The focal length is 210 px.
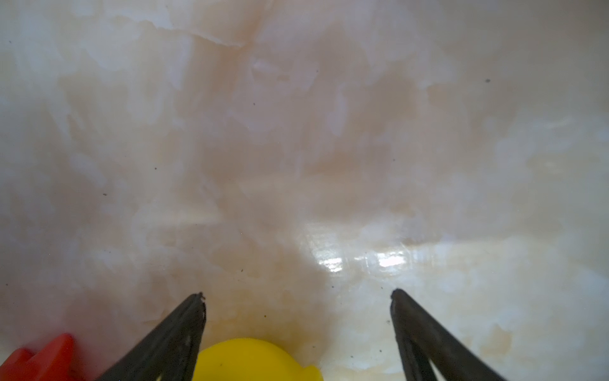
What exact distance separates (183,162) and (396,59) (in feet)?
0.39

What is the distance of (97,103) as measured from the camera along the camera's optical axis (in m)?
0.12

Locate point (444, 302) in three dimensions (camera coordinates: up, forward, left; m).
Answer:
(-0.062, 0.119, -0.082)

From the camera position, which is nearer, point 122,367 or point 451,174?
point 122,367

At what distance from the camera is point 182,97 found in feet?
0.37

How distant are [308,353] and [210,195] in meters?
0.12

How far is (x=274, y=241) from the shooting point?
0.12 metres

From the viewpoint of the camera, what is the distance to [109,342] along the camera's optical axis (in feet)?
0.55

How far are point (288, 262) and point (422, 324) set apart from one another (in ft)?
0.23

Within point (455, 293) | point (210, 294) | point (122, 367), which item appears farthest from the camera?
point (210, 294)

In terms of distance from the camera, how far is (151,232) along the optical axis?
0.447 feet

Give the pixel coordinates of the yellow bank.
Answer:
[257, 360]

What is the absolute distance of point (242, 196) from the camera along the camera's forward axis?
0.12 meters

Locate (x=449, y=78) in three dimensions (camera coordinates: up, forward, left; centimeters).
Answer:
(4.3, 9.3, -6.7)

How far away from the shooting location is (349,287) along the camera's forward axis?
0.410 feet

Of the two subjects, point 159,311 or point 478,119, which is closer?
point 478,119

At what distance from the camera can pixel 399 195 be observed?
0.355ft

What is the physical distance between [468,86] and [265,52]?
0.301 feet
